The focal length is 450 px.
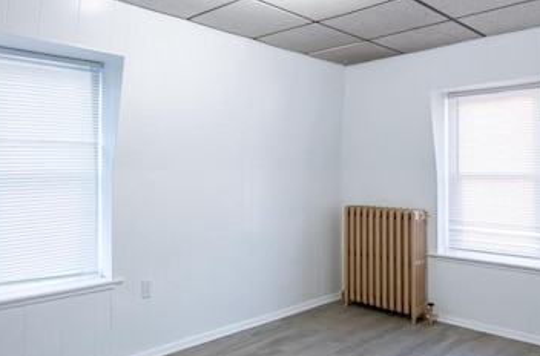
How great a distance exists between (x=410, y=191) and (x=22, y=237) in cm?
358

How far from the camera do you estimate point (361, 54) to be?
184 inches

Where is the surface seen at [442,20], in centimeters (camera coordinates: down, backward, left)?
(-123, -368, -133)

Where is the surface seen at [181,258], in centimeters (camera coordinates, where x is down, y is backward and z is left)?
(65, -361, 72)

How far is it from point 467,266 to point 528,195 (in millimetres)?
823

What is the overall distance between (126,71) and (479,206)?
11.3 ft

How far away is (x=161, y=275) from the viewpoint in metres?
3.48

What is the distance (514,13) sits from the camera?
3569mm

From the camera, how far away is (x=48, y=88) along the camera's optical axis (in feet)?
10.0

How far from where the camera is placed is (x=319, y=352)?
3.68 m

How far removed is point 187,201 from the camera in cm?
364

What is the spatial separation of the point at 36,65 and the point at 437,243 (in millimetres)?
3871

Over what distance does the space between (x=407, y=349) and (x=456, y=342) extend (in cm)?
48

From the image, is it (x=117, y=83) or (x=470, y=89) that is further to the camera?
(x=470, y=89)

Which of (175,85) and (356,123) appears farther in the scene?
(356,123)

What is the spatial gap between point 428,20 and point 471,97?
3.95 ft

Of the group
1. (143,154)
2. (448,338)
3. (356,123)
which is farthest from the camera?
(356,123)

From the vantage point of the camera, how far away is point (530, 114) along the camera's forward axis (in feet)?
13.8

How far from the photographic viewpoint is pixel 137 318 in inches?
131

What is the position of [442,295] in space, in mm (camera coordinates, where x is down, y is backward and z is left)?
(1133, -4566, -1644)

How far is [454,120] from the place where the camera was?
466 centimetres

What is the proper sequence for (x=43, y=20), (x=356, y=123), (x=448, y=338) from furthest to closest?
1. (x=356, y=123)
2. (x=448, y=338)
3. (x=43, y=20)

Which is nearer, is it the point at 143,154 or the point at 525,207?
the point at 143,154
